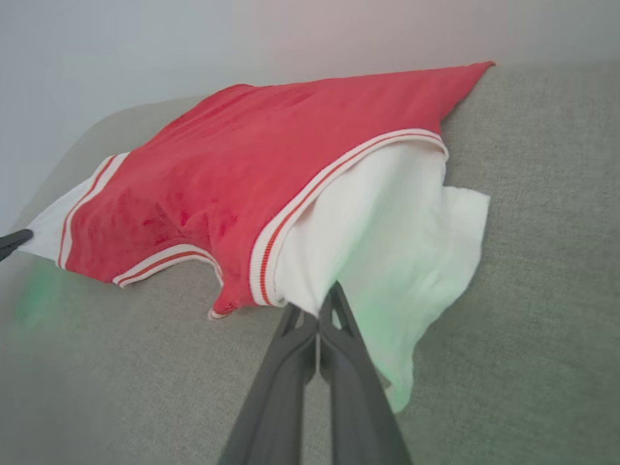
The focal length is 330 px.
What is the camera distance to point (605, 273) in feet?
0.51

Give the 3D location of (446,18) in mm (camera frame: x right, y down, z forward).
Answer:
(155, -244, 362)

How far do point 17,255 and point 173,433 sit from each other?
0.34m

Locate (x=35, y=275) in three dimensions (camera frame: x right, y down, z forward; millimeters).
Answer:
(-298, 47, 348)

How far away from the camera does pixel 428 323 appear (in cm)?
16.9

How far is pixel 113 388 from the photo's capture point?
23.9cm

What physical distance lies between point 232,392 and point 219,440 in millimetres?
27

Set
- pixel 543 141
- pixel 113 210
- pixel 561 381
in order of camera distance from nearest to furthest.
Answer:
1. pixel 561 381
2. pixel 543 141
3. pixel 113 210

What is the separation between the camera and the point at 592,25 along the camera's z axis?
0.31m

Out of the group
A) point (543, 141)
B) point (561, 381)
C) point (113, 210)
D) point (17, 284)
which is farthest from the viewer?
point (17, 284)

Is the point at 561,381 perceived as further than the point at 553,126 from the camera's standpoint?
No

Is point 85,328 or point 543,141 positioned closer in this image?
point 543,141

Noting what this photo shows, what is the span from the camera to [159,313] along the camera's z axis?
25.2 cm

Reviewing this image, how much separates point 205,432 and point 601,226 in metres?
0.25

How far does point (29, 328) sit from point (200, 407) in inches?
9.17

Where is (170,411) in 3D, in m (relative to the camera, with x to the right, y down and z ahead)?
(-0.091, 0.117, 0.212)

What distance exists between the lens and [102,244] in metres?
0.28

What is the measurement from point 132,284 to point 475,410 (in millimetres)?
266

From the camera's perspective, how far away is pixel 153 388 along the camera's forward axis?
0.739 ft

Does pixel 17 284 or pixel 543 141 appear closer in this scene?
pixel 543 141

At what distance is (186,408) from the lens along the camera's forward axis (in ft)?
0.68

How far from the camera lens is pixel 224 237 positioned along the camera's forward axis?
184mm

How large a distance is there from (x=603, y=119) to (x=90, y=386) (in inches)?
16.03
